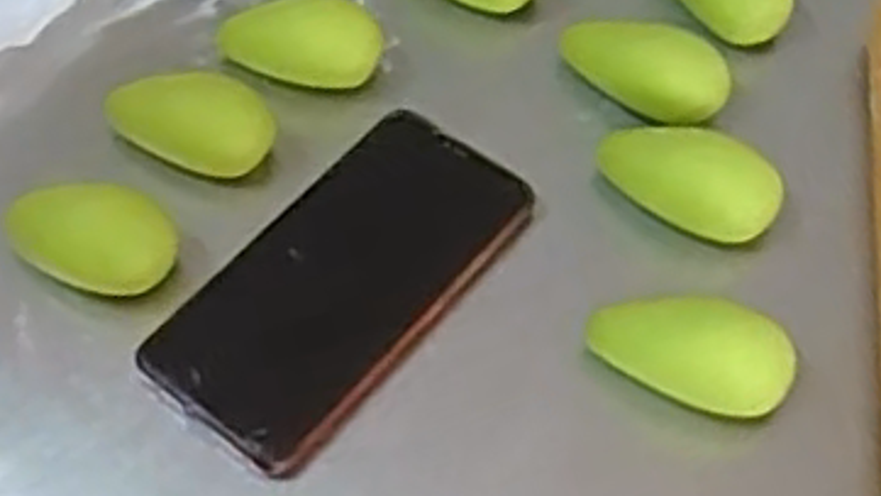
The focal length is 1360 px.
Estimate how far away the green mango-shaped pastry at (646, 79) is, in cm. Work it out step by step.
Opposite edges: (563, 61), (733, 81)
Actual size parallel to the image plane ≈ 7.2 cm
Size in the image = √((733 − 563)² + (81 − 61)²) = 171 px
Distance = focal length × actual size ÷ size in the image = 1360 × 7.2 ÷ 171 = 57.3 cm
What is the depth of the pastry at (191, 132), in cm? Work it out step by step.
Opposite edges: (110, 91), (274, 147)
Actual size parallel to the image plane ≈ 7.1 cm
Size in the image = √((274 − 110)² + (147 − 91)²) = 173 px
Distance = focal length × actual size ÷ size in the image = 1360 × 7.1 ÷ 173 = 55.8 cm
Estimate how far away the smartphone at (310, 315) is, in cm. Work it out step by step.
Opposite edges: (203, 425), (477, 150)
Actual size parallel to the image plane ≈ 14.8 cm
Size in the image = √((477 − 203)² + (425 − 150)²) = 388 px
Distance = focal length × actual size ÷ size in the image = 1360 × 14.8 ÷ 388 = 51.9 cm
